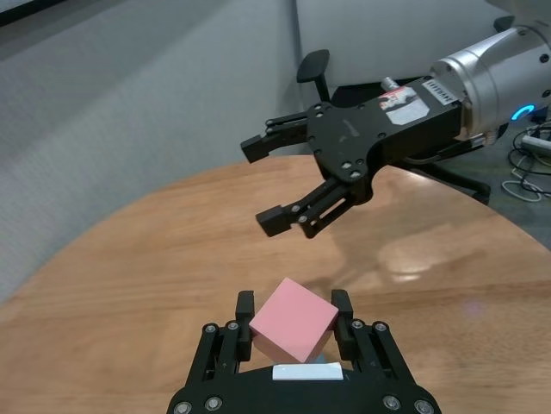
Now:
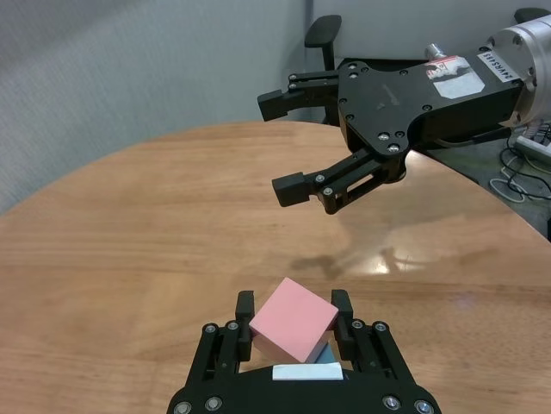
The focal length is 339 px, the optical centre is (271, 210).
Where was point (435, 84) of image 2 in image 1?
[387, 113]
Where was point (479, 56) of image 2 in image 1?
[424, 84]
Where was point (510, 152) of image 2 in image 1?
[518, 152]
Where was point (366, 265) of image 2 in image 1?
[361, 281]
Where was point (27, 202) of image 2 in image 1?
[54, 259]
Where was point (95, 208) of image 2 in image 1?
[114, 258]
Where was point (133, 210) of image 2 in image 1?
[147, 255]
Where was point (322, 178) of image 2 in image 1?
[297, 207]
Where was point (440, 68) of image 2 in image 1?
[391, 99]
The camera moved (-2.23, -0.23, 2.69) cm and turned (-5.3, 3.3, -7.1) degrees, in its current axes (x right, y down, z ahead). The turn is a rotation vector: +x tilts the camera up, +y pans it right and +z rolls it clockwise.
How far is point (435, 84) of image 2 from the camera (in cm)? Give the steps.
Same point in image 1: (387, 113)
Lens distortion: small
Corrected for the turn = (387, 113) rotated by (5.3, -3.3, 7.1) degrees = (382, 95)
Disparity in x = 382 - 435 = -53 px
Pixels from centre = 382 - 271 = 111 px
Depth = (focal length * move right - pixels from centre * move ahead) / disparity = (339 * (-2.23) - 111 * 2.69) / (-53) = (-755.97 - 298.59) / (-53) = -1054.56 / (-53) = 19.9 cm
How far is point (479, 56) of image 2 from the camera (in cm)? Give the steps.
Same point in image 1: (424, 84)
Lens distortion: small
Corrected for the turn = (424, 84) rotated by (5.3, -3.3, 7.1) degrees = (423, 70)
Disparity in x = 423 - 479 = -56 px
Pixels from centre = 423 - 271 = 152 px
Depth = (focal length * move right - pixels from centre * move ahead) / disparity = (339 * (-2.23) - 152 * 2.69) / (-56) = (-755.97 - 408.88) / (-56) = -1164.85 / (-56) = 20.8 cm
